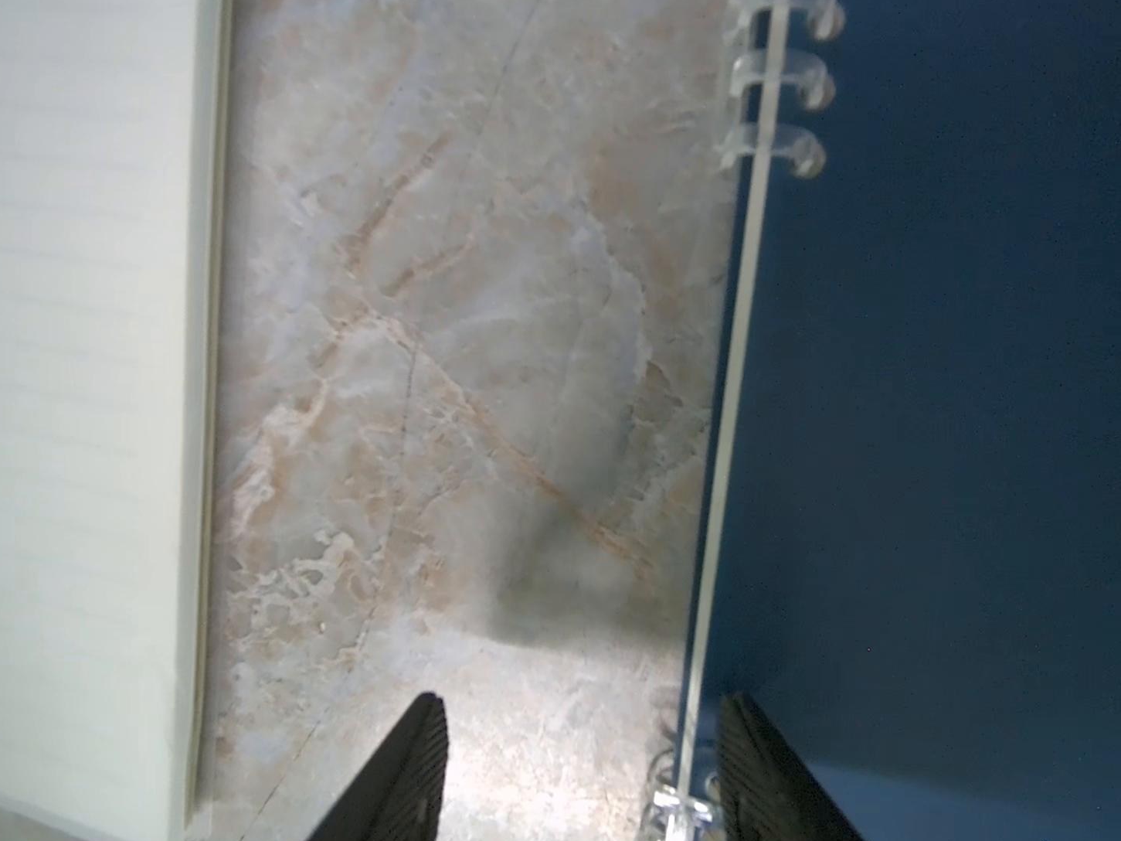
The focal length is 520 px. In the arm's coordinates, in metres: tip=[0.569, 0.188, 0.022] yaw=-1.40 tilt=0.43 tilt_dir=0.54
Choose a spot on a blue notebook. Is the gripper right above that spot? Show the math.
Blue notebook: pixel (1020, 375)
Where the gripper would land: (582, 687)
Offset right in the image ~ 0.073 m
Offset up in the image ~ 0.059 m
Image right, in the arm's axes = (cos(yaw), sin(yaw)) = (cos(-1.40), sin(-1.40)) = (0.170, -0.985)
Image up, in the arm's axes = (-sin(yaw), cos(yaw)) = (0.985, 0.170)
Move = offset right * image right + offset up * image up = 0.073 * (0.170, -0.985) + 0.059 * (0.985, 0.170) = (0.071, -0.062) m
Goal = tip + move = (0.569, 0.188) + (0.071, -0.062) = (0.640, 0.126) m
Length of the move = sqrt(0.071**2 + (-0.062)**2) = 0.094 m
Lined up (within 0.02 m)? 0.094 >= 0.02, so no
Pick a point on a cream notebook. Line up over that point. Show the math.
Cream notebook: pixel (1, 334)
Where the gripper would land: (582, 687)
Offset right in the image ~ -0.135 m
Offset up in the image ~ 0.068 m
Image right, in the arm's axes = (cos(yaw), sin(yaw)) = (cos(-1.40), sin(-1.40)) = (0.170, -0.985)
Image up, in the arm's axes = (-sin(yaw), cos(yaw)) = (0.985, 0.170)
Move = offset right * image right + offset up * image up = -0.135 * (0.170, -0.985) + 0.068 * (0.985, 0.170) = (0.044, 0.145) m
Goal = tip + move = (0.569, 0.188) + (0.044, 0.145) = (0.613, 0.333) m
Length of the move = sqrt(0.044**2 + 0.145**2) = 0.152 m
Already lined up (within 0.02 m)? 0.152 >= 0.02, so no
